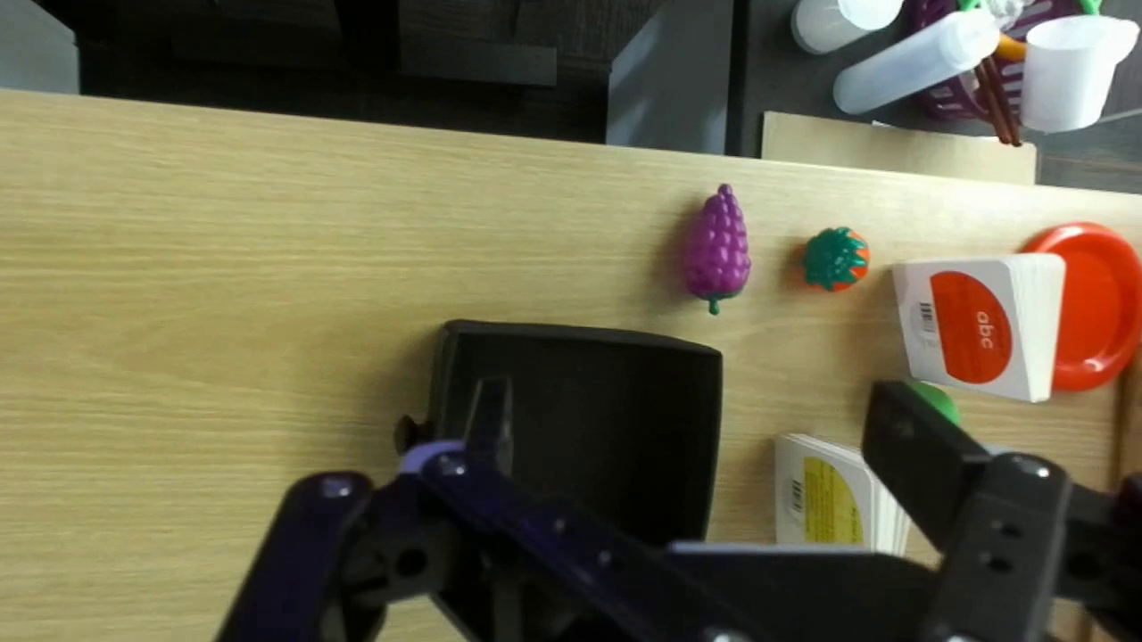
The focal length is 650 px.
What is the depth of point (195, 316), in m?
0.387
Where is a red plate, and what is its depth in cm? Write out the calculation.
Position in the image: (1097, 304)
Endpoints: (1073, 222), (1110, 380)
Apparent span = sqrt((1110 - 1073)^2 + (380 - 222)^2) = 162 px
Actual span ≈ 13.9 cm
Depth = focal length * actual span / apparent span = 650 * 13.9 / 162 = 55.8 cm
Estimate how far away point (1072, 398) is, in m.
0.549
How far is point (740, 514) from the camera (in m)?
0.485
